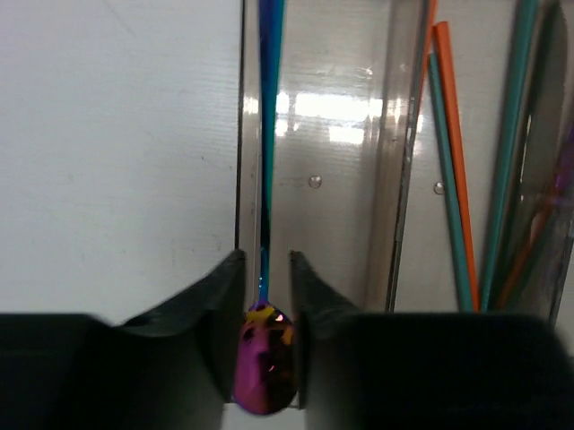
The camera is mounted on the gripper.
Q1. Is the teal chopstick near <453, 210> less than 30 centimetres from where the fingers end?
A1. yes

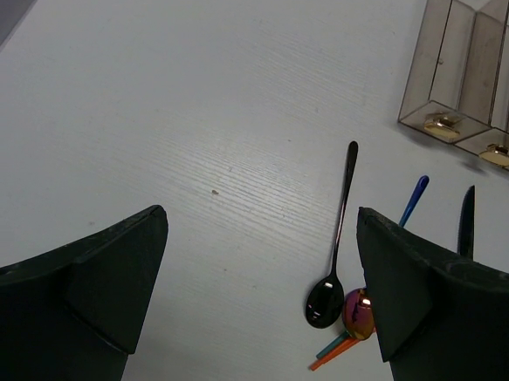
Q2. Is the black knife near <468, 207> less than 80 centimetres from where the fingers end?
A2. yes

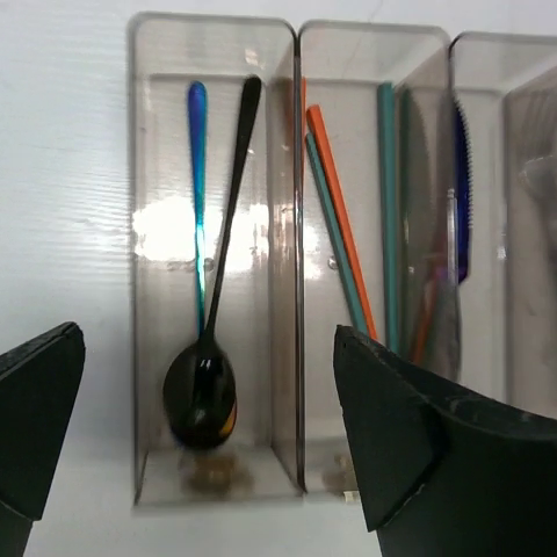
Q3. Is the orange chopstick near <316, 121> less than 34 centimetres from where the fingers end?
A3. yes

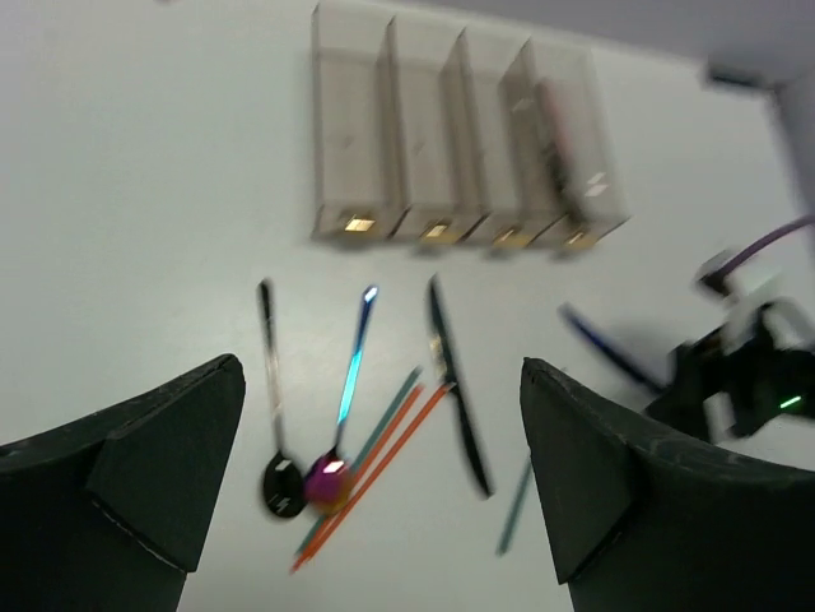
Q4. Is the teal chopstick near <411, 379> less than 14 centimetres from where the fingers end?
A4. no

